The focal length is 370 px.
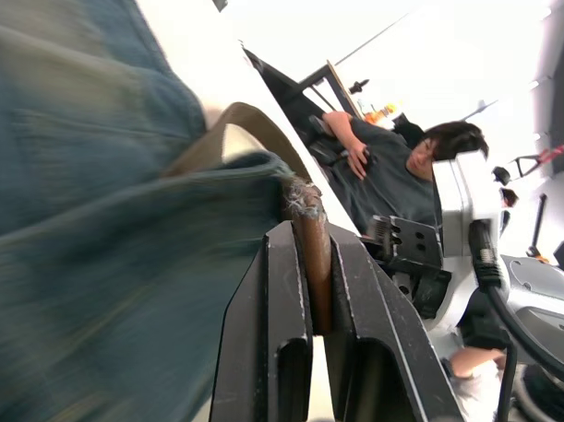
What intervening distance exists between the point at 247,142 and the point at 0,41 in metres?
0.203

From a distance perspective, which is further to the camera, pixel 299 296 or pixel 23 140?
pixel 23 140

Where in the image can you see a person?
[397, 170]

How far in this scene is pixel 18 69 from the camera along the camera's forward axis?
0.173 metres

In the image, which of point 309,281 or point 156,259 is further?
point 156,259

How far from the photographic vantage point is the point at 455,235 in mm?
180

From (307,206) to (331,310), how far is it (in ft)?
0.075

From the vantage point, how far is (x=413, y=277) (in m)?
0.210

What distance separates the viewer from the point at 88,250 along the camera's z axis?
151 mm

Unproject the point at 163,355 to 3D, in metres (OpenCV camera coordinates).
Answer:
(-0.051, 0.062, 0.158)

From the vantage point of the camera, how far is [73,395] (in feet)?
0.403

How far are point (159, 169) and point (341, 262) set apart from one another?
182 millimetres

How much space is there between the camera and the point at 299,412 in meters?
0.064

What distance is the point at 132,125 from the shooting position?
23.0 cm

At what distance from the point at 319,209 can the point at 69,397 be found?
109mm

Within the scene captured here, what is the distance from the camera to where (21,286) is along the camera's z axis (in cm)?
12.6

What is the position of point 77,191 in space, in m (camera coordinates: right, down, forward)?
(-0.095, -0.009, 0.167)

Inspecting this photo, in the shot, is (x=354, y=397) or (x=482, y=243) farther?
(x=482, y=243)
